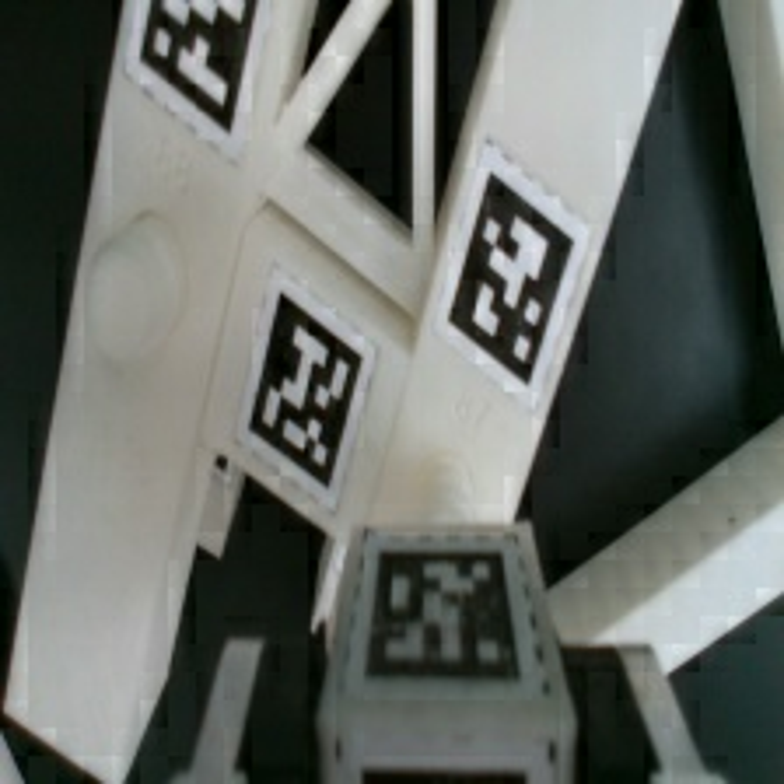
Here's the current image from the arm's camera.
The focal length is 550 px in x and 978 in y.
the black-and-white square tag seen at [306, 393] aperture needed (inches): 1
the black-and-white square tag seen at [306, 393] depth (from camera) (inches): 5
